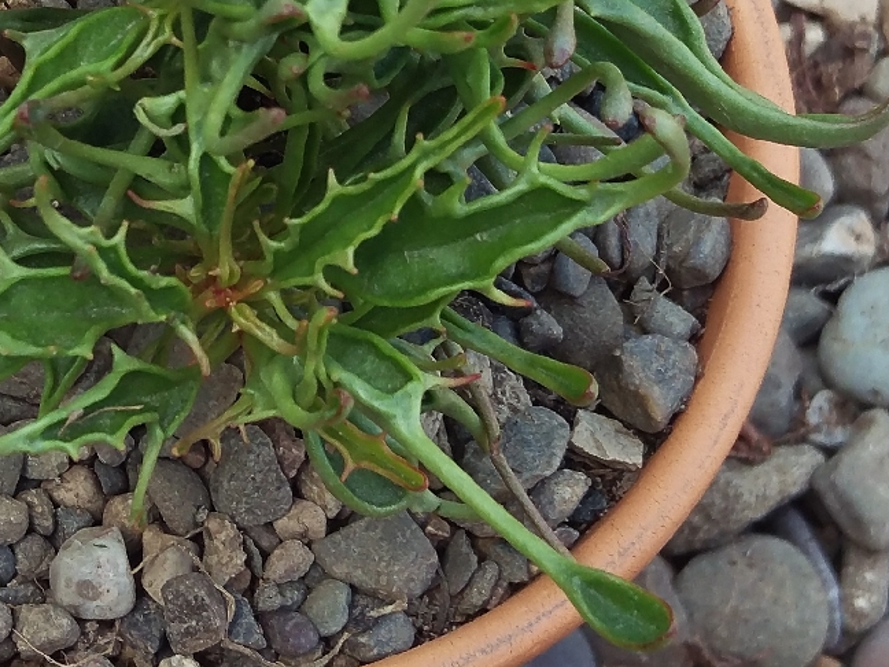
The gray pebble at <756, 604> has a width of two centimetres.
